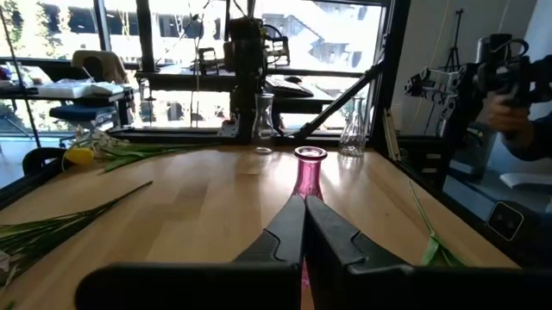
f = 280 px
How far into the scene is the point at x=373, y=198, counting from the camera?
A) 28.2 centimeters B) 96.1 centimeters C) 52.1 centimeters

C) 52.1 centimeters

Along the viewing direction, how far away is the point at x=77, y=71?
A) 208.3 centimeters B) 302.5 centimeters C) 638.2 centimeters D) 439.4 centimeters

A) 208.3 centimeters

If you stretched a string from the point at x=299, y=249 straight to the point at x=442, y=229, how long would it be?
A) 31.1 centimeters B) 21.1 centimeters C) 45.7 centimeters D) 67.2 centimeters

C) 45.7 centimeters

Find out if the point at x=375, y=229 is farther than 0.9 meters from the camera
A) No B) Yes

A) No

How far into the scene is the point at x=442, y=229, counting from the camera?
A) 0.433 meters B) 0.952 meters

A) 0.433 meters

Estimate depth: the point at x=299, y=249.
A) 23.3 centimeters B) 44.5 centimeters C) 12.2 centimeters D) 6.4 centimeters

D) 6.4 centimeters

